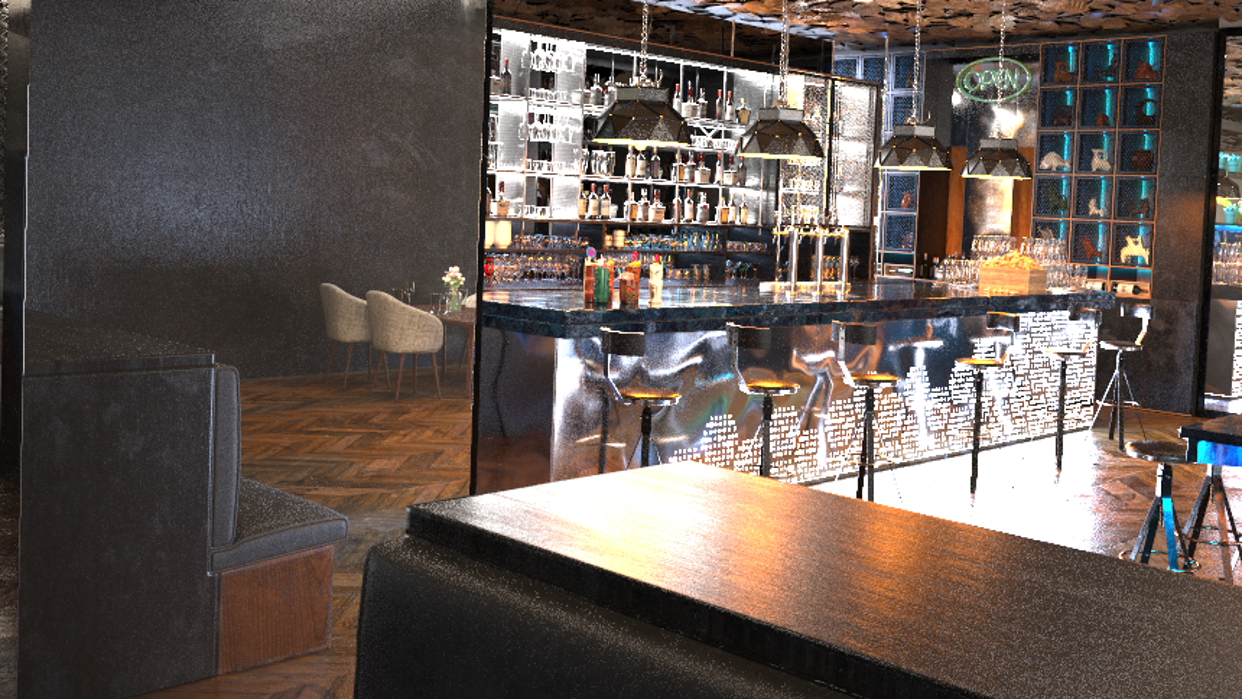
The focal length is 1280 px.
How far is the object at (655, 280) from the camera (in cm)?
718.1
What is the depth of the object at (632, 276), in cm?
722.8
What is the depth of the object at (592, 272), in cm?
713.1
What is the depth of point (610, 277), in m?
7.203
